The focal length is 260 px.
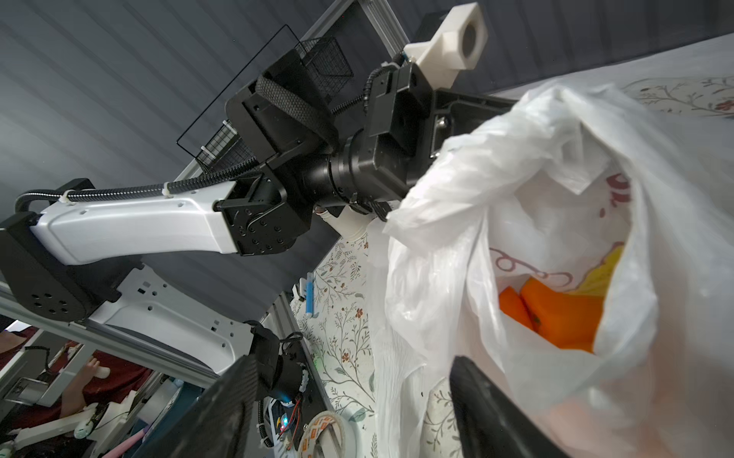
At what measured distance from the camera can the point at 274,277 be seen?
0.748 meters

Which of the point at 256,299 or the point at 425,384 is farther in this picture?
the point at 256,299

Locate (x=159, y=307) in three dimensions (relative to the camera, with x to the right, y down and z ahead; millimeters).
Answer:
(-252, 99, 329)

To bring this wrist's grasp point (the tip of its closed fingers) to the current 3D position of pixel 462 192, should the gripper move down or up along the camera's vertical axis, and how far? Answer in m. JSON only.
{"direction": "up", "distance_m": 0.063}

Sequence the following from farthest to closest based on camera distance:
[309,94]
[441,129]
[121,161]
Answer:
[121,161] → [309,94] → [441,129]

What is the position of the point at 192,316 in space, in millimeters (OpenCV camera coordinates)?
(-225, 118, 355)

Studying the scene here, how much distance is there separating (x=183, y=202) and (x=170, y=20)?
20.76 inches

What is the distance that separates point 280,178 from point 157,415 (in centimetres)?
85.6

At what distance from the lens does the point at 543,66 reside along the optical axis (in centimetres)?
54.3

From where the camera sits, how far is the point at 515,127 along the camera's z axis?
0.095 metres

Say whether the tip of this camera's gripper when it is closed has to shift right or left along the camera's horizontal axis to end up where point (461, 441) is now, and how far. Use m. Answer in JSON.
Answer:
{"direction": "right", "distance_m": 0.035}

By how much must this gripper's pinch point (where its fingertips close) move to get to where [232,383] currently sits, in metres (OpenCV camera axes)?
(-0.039, -0.005, -0.016)

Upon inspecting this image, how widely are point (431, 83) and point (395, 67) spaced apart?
3.6cm

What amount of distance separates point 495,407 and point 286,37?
766 mm

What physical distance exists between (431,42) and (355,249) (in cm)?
49.8

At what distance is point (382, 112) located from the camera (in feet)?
0.497

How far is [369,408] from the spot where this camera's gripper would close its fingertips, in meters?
0.344

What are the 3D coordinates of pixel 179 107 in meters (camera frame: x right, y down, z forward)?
(-0.386, -0.241, 0.565)

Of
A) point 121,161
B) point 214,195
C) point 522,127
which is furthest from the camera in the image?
point 121,161

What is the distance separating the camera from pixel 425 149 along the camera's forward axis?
0.156 metres

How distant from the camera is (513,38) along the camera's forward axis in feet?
1.785

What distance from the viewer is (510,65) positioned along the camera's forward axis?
0.593m

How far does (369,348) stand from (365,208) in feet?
1.027

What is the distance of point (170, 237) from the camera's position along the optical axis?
0.798 ft

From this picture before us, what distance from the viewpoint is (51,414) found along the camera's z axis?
0.811 m

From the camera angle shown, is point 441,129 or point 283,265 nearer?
point 441,129

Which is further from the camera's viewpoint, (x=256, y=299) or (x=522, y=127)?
(x=256, y=299)
